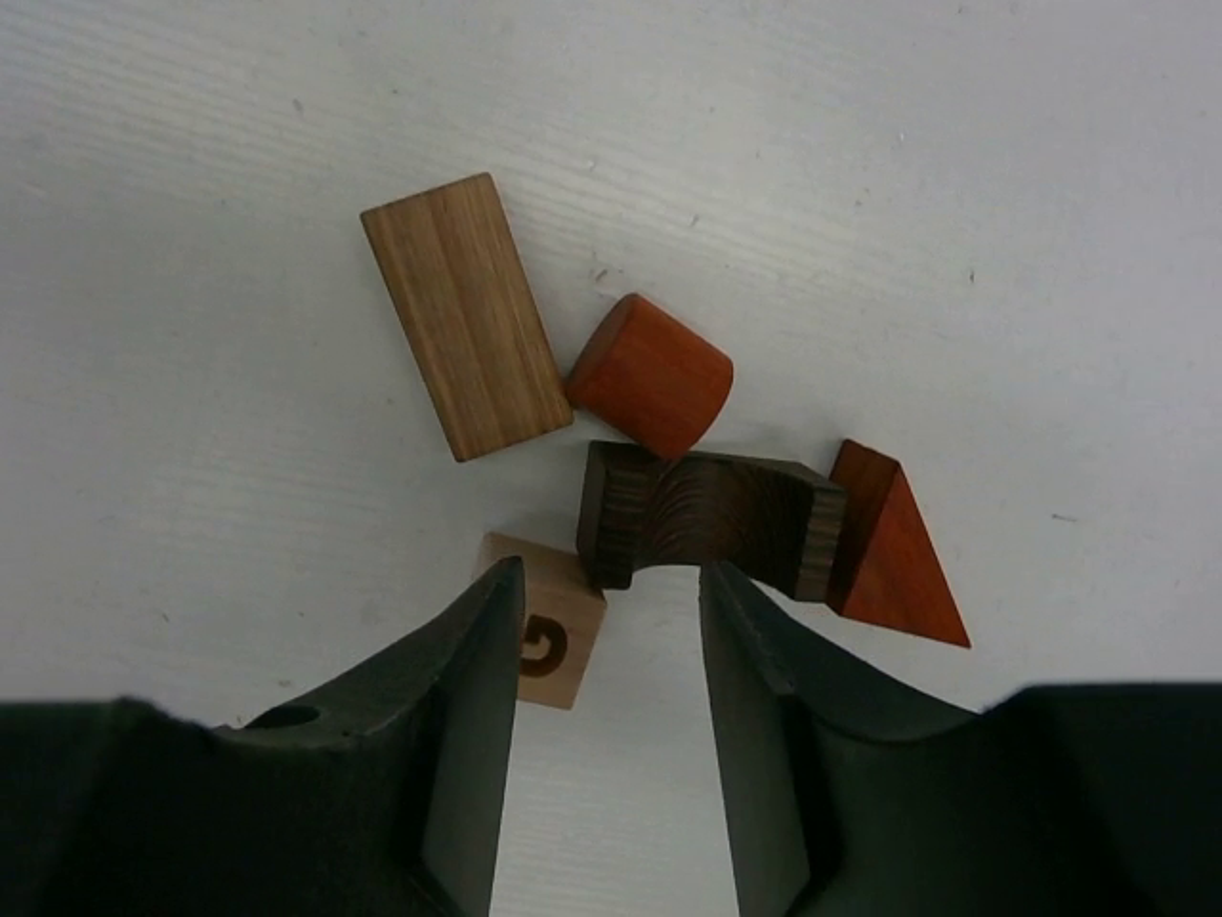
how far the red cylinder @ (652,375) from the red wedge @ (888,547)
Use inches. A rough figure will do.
Approximately 3 in.
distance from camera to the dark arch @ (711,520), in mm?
Approximately 174 mm.
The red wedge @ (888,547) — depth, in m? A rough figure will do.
Approximately 0.18 m.
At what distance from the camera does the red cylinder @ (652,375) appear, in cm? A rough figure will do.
Approximately 16 cm.
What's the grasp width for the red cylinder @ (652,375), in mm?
Approximately 32 mm.
